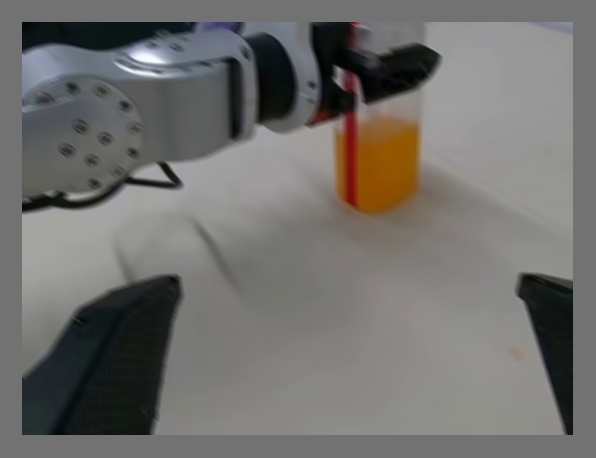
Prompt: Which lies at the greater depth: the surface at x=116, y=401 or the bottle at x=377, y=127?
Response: bottle at x=377, y=127

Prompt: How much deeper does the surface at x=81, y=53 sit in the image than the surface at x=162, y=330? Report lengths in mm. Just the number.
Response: 143

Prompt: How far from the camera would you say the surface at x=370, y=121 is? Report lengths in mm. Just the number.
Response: 337

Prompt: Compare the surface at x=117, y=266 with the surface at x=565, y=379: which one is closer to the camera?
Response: surface at x=565, y=379

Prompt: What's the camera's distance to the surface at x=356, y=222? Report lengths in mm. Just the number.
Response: 379

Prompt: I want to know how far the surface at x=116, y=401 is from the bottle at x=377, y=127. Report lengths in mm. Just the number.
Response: 299

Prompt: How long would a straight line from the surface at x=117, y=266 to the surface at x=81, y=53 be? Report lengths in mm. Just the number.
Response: 163

